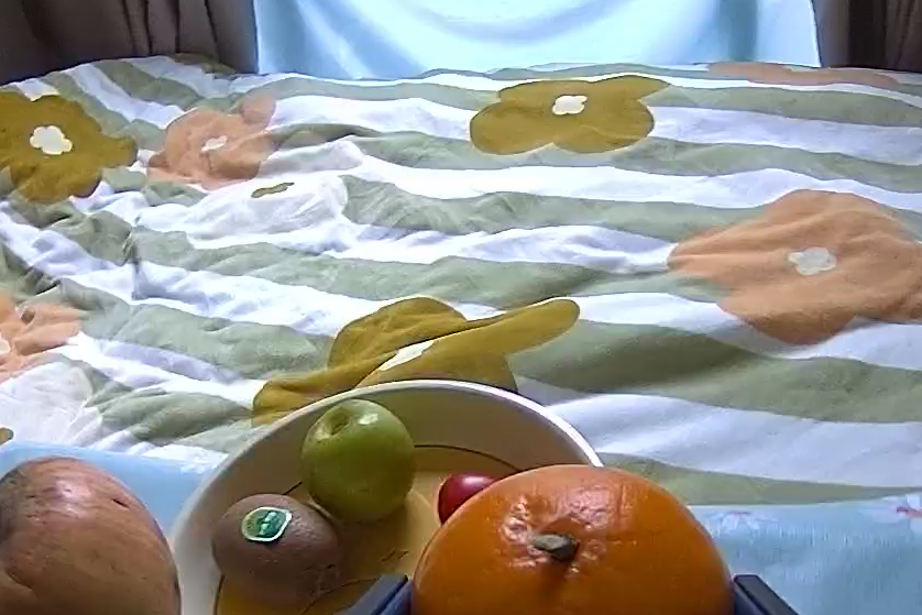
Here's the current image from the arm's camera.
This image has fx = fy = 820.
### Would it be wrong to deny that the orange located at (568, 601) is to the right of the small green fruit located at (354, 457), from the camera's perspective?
yes

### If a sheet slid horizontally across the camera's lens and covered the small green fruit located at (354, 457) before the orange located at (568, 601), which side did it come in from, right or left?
left

